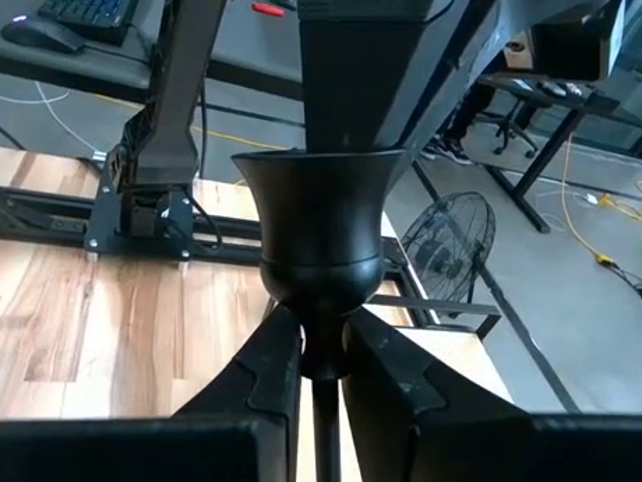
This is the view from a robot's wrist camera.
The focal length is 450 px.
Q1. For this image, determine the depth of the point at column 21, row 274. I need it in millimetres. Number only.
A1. 462

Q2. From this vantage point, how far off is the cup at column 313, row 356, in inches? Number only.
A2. 3.7

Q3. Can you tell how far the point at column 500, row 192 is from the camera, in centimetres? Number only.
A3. 329.4

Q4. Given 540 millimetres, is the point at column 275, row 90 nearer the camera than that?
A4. No.

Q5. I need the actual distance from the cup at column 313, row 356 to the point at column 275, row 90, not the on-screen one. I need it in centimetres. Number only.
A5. 78.9

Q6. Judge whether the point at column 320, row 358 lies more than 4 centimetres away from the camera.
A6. Yes.

